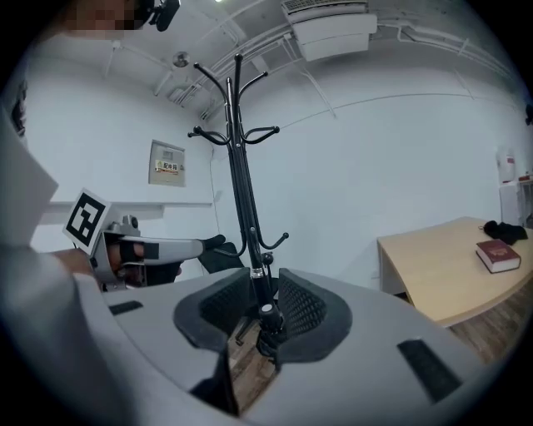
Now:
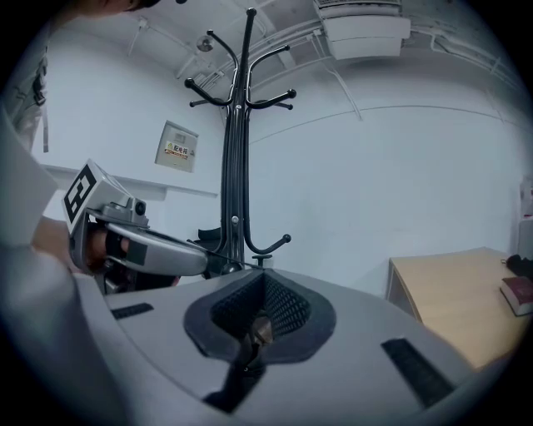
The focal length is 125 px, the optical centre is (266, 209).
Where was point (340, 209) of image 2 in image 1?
[326, 201]
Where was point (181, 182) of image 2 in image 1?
[176, 197]
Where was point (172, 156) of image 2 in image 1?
[164, 174]
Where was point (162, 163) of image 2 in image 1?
[155, 182]
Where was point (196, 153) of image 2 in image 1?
[185, 167]
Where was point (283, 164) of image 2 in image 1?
[269, 167]
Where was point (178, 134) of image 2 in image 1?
[165, 151]
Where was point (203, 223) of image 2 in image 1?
[202, 233]
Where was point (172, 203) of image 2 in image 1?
[171, 219]
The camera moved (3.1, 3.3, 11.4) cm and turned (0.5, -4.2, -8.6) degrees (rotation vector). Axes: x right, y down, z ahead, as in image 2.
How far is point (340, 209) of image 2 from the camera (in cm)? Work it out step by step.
In image 1: (326, 201)
Lens distortion: too large to triangulate
Estimated depth ≈ 97.0 cm
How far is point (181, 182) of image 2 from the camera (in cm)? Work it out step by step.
In image 1: (176, 197)
Lens distortion: too large to triangulate
Estimated depth ≈ 124.7 cm
